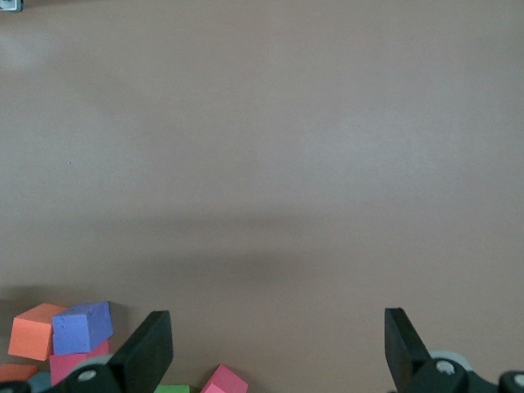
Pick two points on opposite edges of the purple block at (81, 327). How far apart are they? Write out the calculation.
Actual size ≈ 7.5 cm
Edge pixels: (79, 305), (84, 351)
Size in pixels = √((84 − 79)² + (351 − 305)²) = 46 px
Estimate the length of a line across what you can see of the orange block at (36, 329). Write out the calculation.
Actual size ≈ 8.2 cm
Edge pixels: (30, 357), (42, 304)
Size in pixels = √((42 − 30)² + (357 − 304)²) = 54 px
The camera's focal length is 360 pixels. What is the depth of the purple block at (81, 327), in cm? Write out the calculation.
Depth = focal length × actual size ÷ size in pixels = 360 × 7.5 ÷ 46 = 58.7 cm
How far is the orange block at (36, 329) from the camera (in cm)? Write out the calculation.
Depth = focal length × actual size ÷ size in pixels = 360 × 8.2 ÷ 54 = 54.7 cm
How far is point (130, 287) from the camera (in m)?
0.62
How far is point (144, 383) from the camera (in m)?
0.12
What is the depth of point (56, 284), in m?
0.63
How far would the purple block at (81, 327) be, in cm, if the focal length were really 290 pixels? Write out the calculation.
Depth = focal length × actual size ÷ size in pixels = 290 × 7.5 ÷ 46 = 47.3 cm
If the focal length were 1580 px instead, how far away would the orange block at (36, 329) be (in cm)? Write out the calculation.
Depth = focal length × actual size ÷ size in pixels = 1580 × 8.2 ÷ 54 = 239.9 cm
